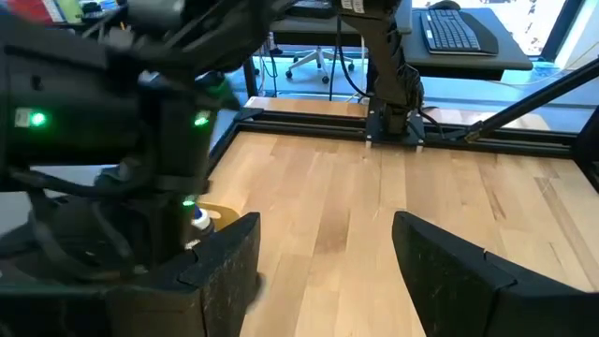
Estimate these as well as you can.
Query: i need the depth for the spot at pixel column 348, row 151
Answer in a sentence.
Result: The spot at pixel column 348, row 151 appears at a camera distance of 0.657 m.
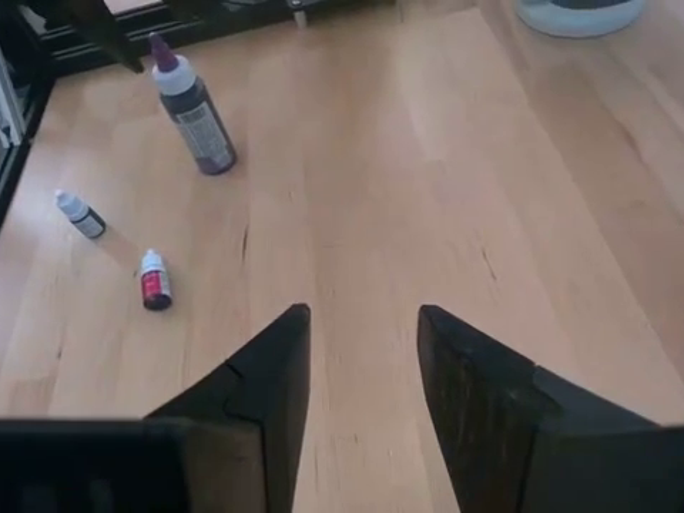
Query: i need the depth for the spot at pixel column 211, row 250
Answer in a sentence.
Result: The spot at pixel column 211, row 250 appears at a camera distance of 0.349 m.
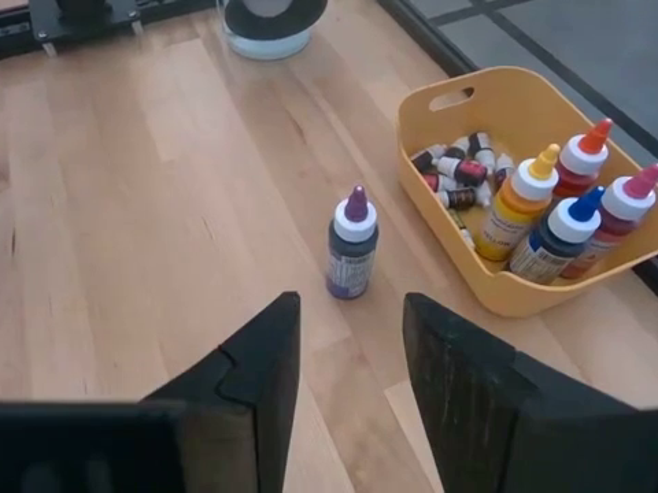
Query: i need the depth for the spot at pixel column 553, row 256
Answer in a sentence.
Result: The spot at pixel column 553, row 256 appears at a camera distance of 0.314 m.
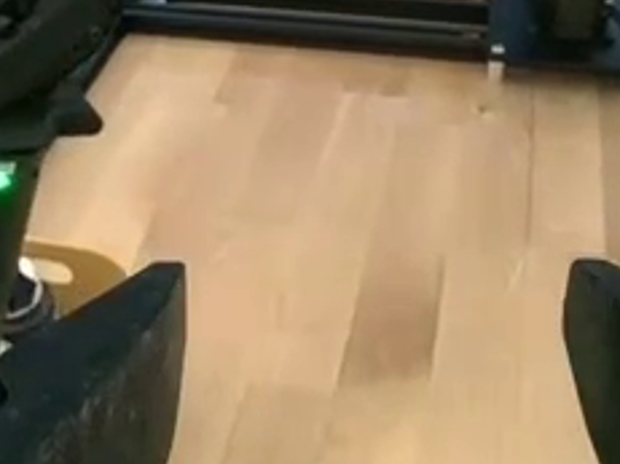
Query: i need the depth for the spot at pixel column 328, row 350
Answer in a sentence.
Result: The spot at pixel column 328, row 350 appears at a camera distance of 0.490 m.
